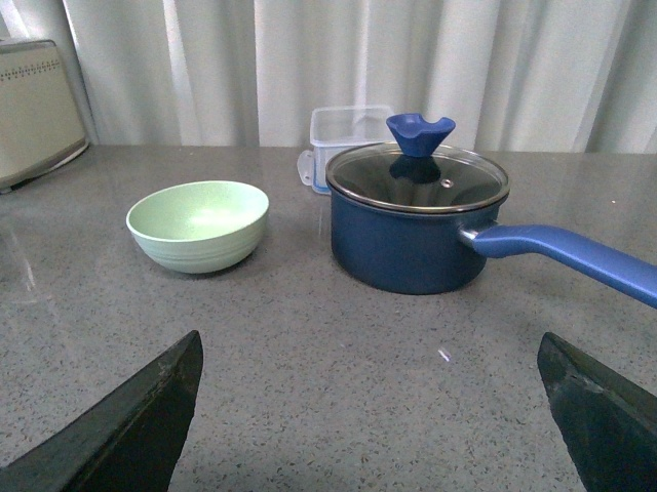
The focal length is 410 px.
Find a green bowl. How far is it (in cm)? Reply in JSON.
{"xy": [199, 226], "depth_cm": 45.5}
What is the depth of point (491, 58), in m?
0.673
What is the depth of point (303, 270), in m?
0.406
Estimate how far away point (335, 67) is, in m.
0.695
